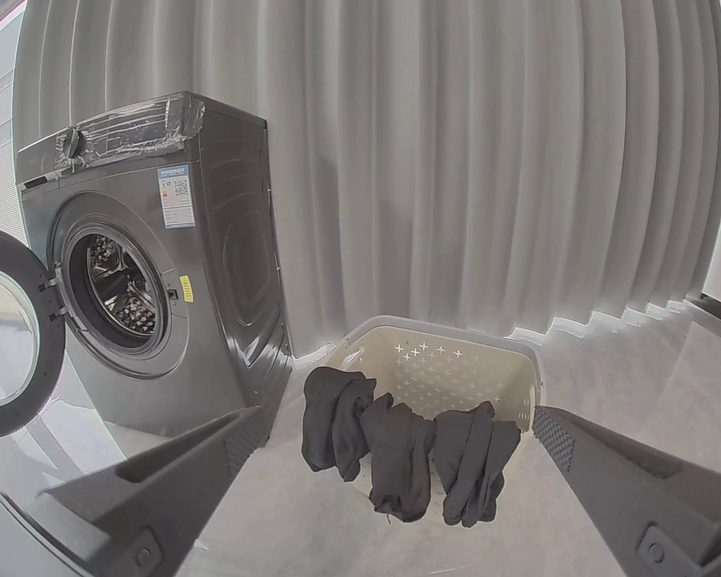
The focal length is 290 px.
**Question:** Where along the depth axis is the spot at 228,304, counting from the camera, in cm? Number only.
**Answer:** 60.5

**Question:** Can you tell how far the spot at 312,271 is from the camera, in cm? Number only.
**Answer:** 103.3

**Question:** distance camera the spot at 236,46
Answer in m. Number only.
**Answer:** 0.722

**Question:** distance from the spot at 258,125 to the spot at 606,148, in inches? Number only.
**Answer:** 48.3

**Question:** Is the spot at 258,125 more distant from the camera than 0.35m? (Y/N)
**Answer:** Y

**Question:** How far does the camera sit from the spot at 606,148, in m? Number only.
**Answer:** 0.801

